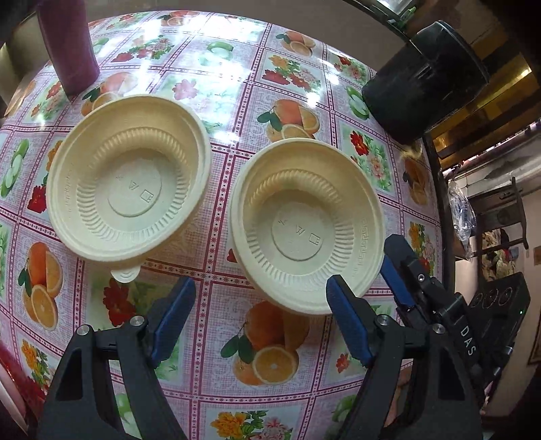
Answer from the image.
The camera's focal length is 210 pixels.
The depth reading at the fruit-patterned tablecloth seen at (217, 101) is 0.210 m.
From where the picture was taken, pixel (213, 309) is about 0.161 m away.
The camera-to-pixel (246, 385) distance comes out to 0.150 m.
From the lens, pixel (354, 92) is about 0.297 m away.
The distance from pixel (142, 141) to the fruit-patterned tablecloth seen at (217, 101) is 0.100 m.
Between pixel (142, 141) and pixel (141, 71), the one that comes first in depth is pixel (142, 141).
